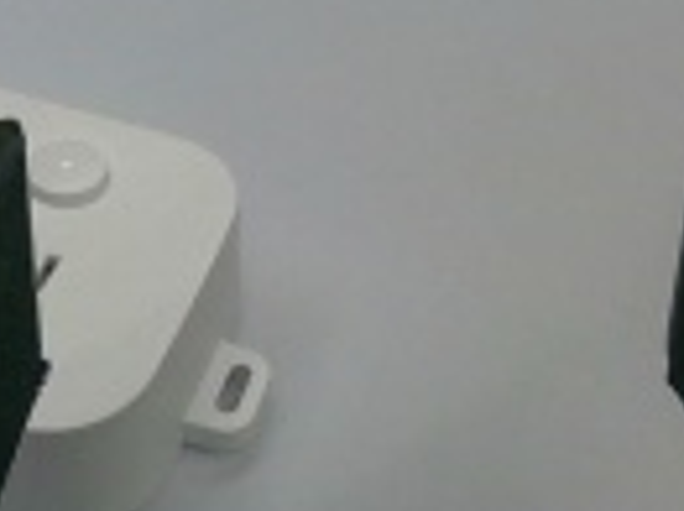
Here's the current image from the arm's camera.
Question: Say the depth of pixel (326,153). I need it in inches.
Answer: about 10.1 inches

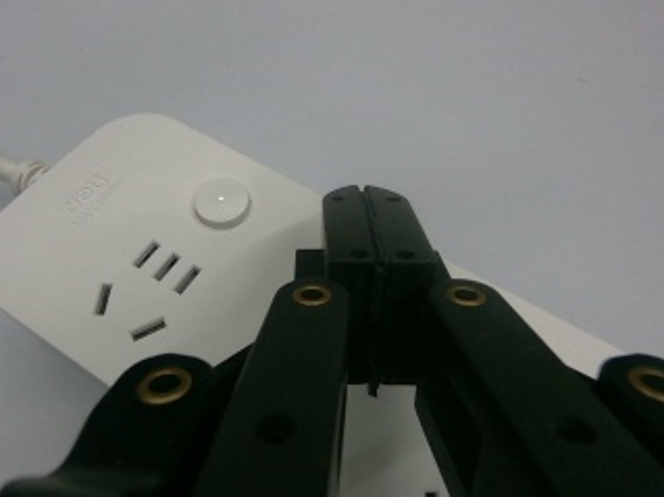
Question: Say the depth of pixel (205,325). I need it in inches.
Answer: about 4.0 inches

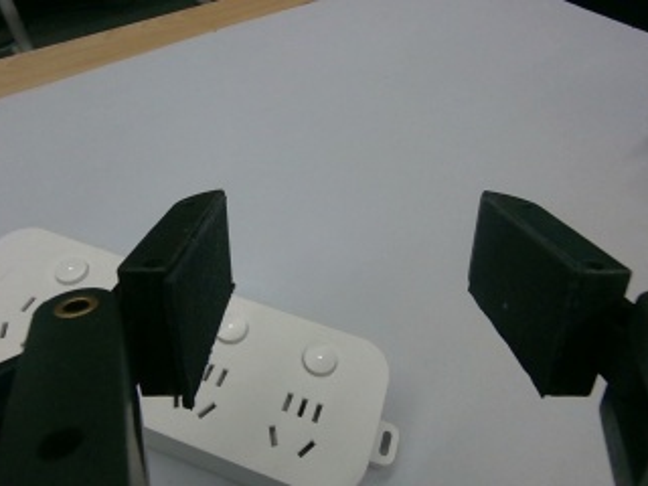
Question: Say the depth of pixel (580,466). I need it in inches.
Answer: about 7.9 inches

